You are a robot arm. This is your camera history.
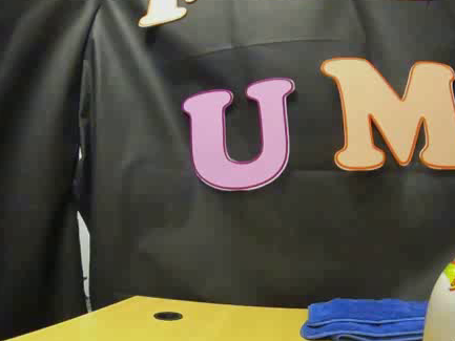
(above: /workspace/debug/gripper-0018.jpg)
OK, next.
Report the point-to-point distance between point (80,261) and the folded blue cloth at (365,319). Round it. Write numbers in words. Thirty-three inches.
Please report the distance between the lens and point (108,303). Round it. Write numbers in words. Thirty-six inches.
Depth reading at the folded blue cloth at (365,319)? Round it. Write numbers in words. Nineteen inches.
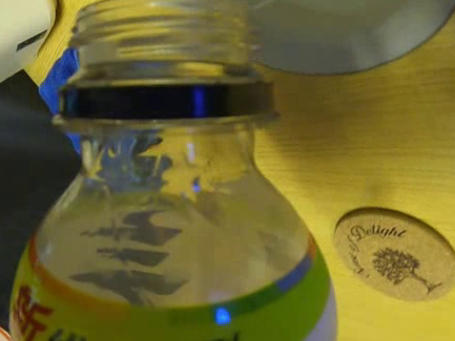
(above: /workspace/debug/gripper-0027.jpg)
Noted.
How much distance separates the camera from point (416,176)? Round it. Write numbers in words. Six inches.
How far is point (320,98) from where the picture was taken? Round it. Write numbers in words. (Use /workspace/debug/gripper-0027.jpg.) Six inches.
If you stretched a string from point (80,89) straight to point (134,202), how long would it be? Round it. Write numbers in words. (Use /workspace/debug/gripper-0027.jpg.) One inch.
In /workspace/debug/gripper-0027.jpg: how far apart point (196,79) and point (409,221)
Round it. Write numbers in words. Six inches.
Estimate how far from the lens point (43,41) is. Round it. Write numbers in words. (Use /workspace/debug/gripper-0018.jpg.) Thirty-seven inches.
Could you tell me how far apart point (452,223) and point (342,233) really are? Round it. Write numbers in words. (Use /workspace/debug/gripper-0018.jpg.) Twelve inches.
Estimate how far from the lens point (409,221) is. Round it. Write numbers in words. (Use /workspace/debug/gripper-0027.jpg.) Seven inches.
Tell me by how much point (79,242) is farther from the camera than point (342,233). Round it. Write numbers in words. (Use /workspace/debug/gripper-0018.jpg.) Six inches.
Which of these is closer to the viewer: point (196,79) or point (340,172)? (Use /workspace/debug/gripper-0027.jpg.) Point (196,79).
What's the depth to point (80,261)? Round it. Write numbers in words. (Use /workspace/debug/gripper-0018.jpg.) Thirty-seven inches.
